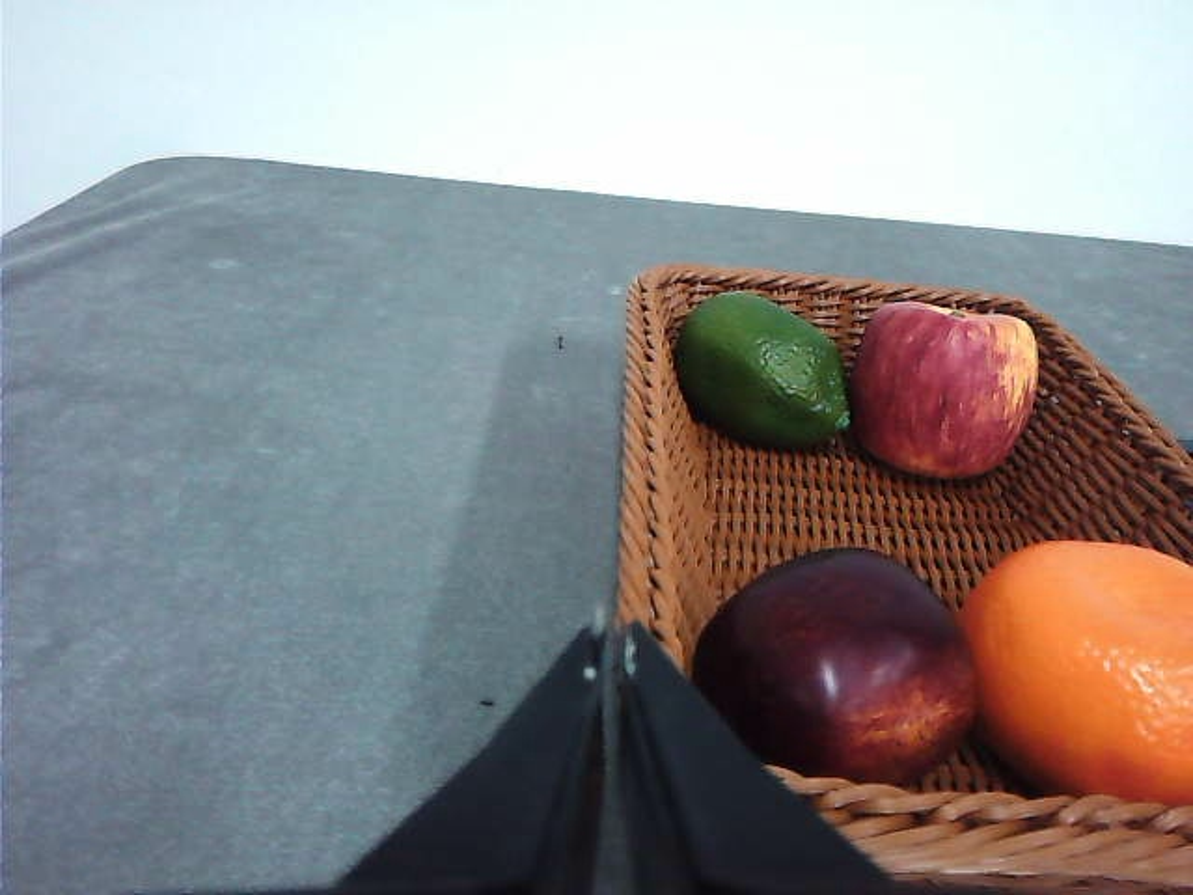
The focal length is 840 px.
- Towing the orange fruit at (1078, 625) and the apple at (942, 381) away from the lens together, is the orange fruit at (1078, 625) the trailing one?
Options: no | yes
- yes
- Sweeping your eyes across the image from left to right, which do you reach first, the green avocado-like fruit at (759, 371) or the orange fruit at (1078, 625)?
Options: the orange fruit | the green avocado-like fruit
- the green avocado-like fruit
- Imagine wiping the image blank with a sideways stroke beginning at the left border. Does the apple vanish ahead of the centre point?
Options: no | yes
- no
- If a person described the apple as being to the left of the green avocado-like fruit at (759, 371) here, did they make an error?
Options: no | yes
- yes
